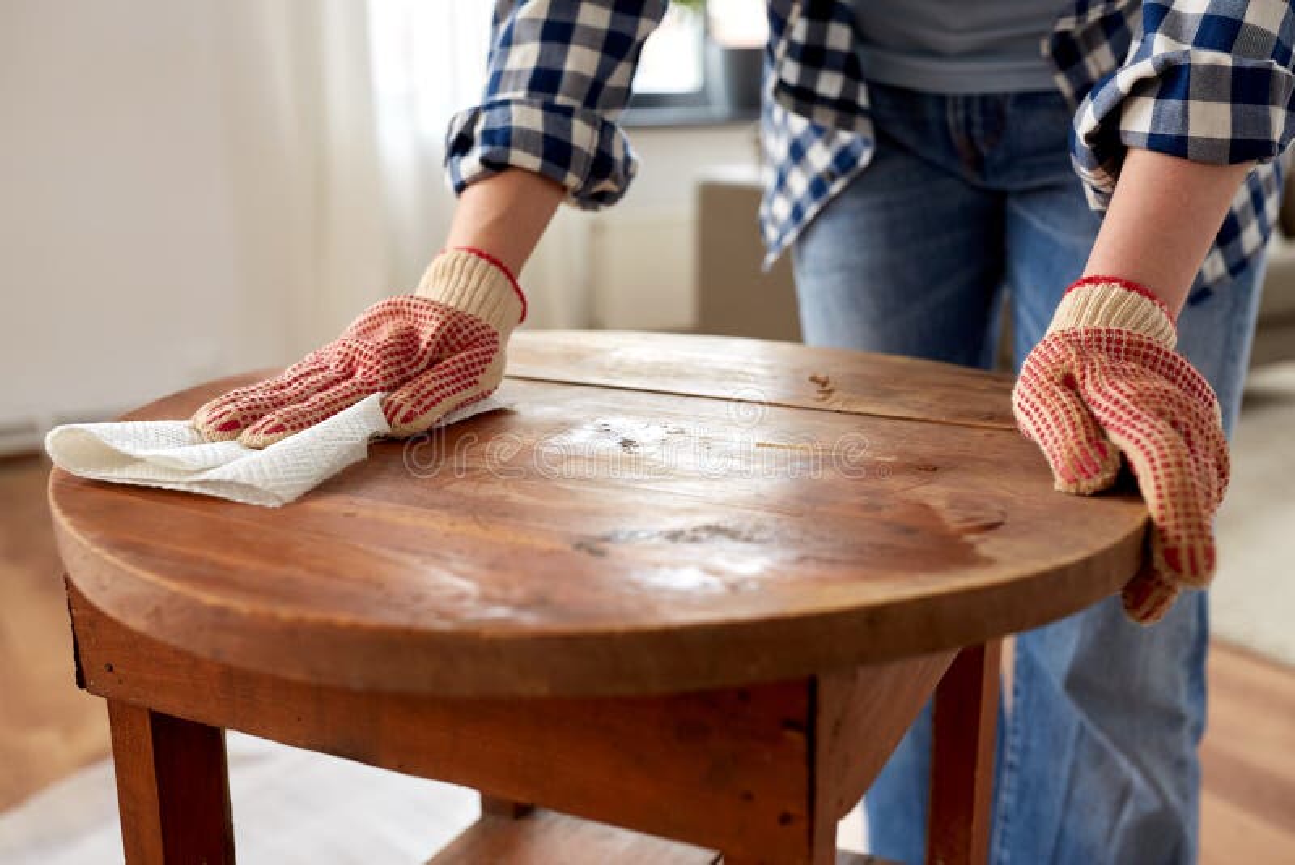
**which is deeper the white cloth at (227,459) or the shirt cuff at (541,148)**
the shirt cuff

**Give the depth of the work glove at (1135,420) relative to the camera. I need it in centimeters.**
around 92.2 centimetres

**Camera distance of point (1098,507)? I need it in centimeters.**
around 92.7 centimetres

